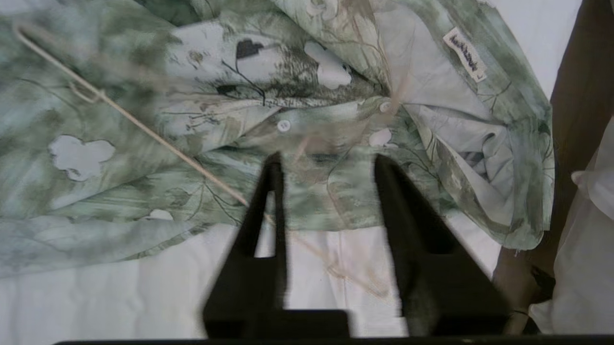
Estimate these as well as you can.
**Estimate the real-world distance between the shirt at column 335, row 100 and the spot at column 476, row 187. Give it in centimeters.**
16.1

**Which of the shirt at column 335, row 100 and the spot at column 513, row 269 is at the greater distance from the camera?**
spot at column 513, row 269

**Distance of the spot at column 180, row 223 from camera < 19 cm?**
No.

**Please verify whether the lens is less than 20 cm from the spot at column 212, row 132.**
No.

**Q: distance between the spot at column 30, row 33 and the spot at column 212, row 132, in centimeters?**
14.7

